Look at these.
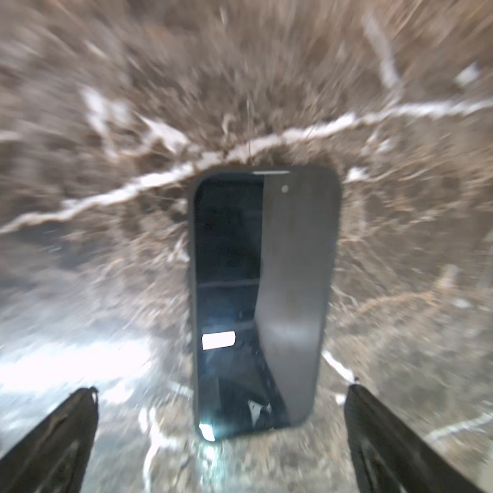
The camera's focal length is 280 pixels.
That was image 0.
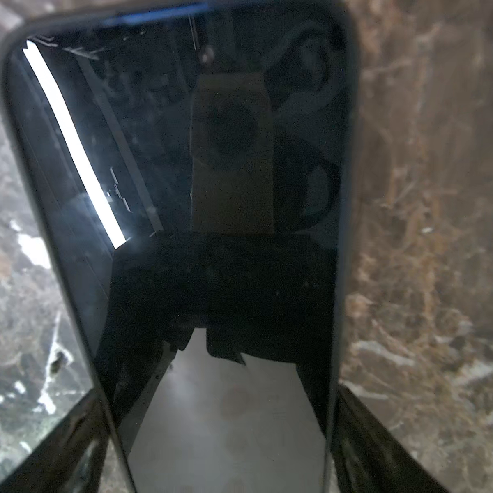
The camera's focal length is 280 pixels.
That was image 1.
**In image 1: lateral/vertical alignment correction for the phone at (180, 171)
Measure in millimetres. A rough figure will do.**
Move 9 millimeters left and 71 millimeters up to align with the phone at (180, 171).

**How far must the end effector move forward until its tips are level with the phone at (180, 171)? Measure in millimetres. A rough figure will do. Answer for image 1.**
Something like 11 millimeters.

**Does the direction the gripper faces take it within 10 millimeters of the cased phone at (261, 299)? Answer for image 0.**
Nope

